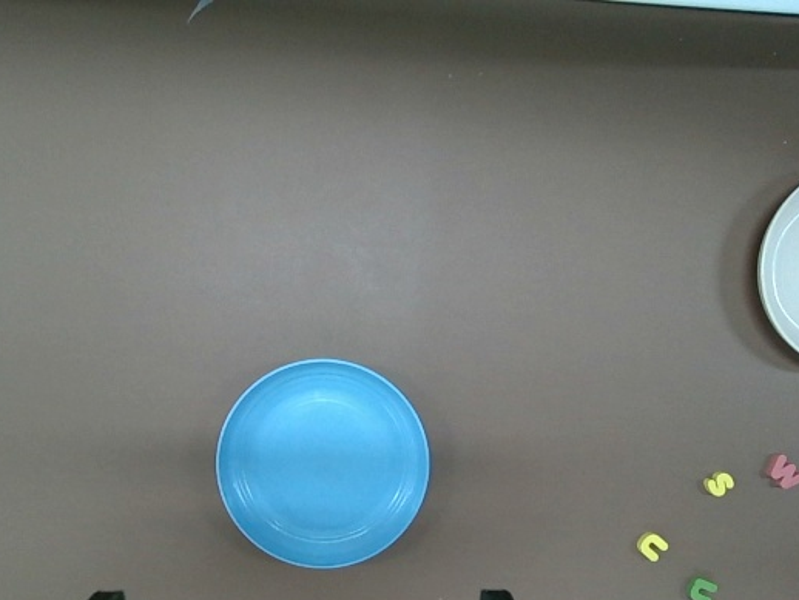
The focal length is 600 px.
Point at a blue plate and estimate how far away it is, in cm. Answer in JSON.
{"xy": [323, 463], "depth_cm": 57.3}
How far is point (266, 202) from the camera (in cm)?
55.9
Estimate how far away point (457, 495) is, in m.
0.583
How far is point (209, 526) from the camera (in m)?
0.581
